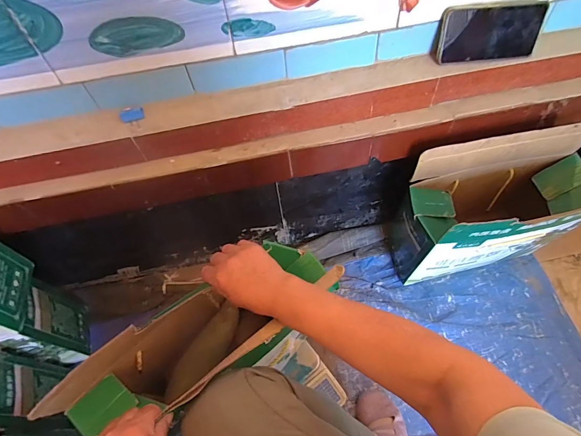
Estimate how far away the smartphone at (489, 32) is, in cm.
56.1
